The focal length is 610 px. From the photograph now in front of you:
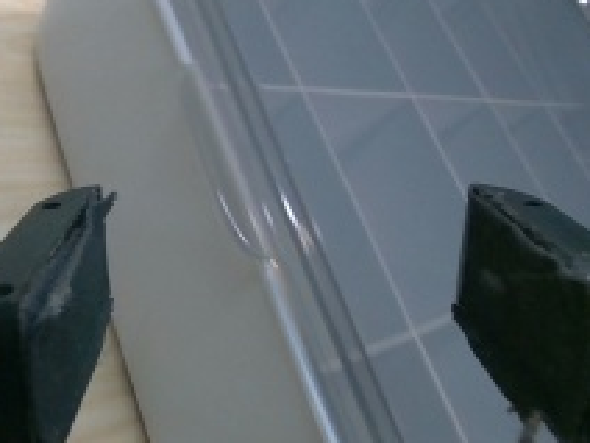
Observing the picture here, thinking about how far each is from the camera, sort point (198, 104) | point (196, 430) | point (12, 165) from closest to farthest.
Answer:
point (198, 104)
point (196, 430)
point (12, 165)

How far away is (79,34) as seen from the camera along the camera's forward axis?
0.543ft

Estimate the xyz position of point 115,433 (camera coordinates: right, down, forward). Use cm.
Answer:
(-4.9, 5.7, 16.4)

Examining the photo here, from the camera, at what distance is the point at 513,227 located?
3.50 inches

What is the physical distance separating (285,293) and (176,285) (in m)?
0.038

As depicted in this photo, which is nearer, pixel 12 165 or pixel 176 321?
pixel 176 321

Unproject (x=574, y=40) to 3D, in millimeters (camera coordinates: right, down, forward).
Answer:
(148, -97, 329)

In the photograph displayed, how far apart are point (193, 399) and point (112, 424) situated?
36 mm

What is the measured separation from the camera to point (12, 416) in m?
0.066

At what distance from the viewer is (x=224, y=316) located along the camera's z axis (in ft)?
0.420

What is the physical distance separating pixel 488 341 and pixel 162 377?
8.7 centimetres

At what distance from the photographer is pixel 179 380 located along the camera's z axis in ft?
0.482

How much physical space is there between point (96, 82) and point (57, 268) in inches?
3.99

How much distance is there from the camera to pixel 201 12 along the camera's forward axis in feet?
0.427

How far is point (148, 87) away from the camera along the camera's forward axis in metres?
0.140

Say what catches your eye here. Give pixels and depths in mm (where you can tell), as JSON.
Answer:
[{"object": "lid", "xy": [429, 98]}, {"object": "box wall", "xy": [137, 126], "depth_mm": 147}]

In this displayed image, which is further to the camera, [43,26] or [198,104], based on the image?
[43,26]

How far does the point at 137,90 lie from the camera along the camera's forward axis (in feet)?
0.475
